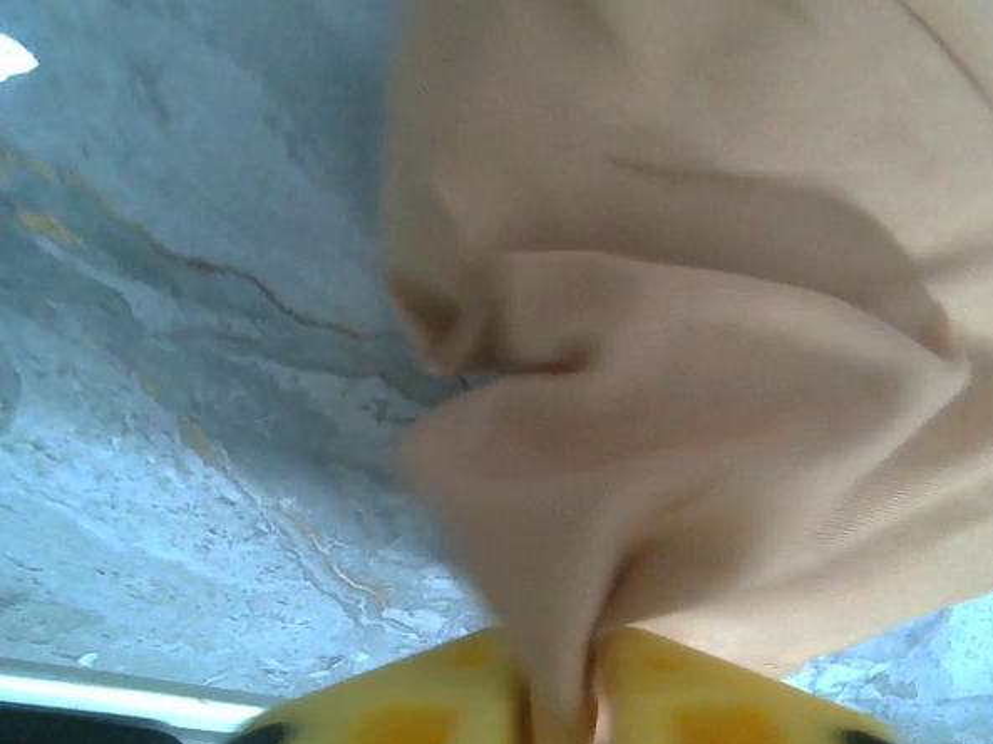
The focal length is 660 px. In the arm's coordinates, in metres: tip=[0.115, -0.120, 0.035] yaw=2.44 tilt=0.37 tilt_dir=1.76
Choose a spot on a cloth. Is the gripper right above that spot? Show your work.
Cloth: pixel (746, 243)
Going straight down, the gripper lands at: (506, 509)
Gap right in the image ~ 0.034 m
Gap up in the image ~ 0.046 m
Image right, in the arm's axes = (cos(yaw), sin(yaw)) = (cos(2.44), sin(2.44)) = (-0.764, 0.645)
Image up, in the arm's axes = (-sin(yaw), cos(yaw)) = (-0.645, -0.764)
Move = gap right * image right + gap up * image up = 0.034 * (-0.764, 0.645) + 0.046 * (-0.645, -0.764) = (-0.056, -0.013) m
New position = tip + move = (0.115, -0.120) + (-0.056, -0.013) = (0.059, -0.133) m
Length of the move = sqrt((-0.056)**2 + (-0.013)**2) = 0.057 m
Lined up (within 0.02 m)? 0.057 >= 0.02, so no
